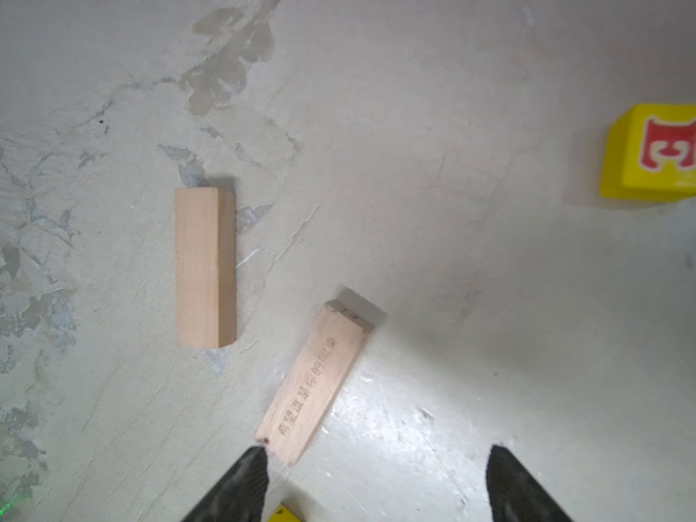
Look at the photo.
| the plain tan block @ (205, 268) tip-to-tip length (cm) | 7.6 |
